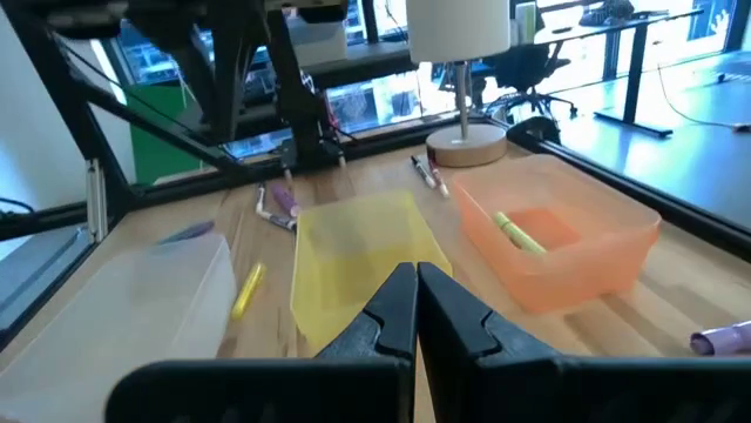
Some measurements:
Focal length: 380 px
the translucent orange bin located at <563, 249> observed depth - 291 millimetres
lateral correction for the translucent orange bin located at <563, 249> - right
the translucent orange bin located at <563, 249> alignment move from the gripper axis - right 129 millimetres, down 72 millimetres
